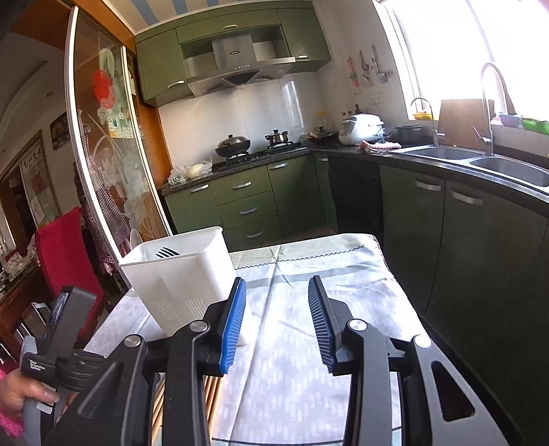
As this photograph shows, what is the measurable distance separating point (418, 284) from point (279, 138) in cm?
162.7

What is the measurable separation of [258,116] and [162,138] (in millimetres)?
993

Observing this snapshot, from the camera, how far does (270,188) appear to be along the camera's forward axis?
1.805 meters

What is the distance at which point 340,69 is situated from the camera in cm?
166.7

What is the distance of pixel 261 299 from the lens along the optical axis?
0.359 metres

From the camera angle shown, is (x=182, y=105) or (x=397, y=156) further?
(x=182, y=105)

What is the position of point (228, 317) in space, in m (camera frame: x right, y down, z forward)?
(-0.019, 0.039, 0.084)

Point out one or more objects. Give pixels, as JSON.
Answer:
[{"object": "black fork", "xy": [167, 252]}]

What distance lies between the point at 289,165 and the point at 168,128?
1317 mm

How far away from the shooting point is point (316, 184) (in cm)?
185.8

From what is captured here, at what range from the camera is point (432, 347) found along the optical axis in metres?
0.062

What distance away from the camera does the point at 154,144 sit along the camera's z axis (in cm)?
172.6

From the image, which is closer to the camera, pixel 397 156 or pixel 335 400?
pixel 335 400

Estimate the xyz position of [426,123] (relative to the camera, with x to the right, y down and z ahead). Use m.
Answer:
(0.963, -0.642, 1.072)

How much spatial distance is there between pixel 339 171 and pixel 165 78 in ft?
5.392

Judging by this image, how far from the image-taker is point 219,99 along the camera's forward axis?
1.955 m

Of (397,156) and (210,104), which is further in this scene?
(210,104)

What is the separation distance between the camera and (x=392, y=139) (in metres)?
1.203
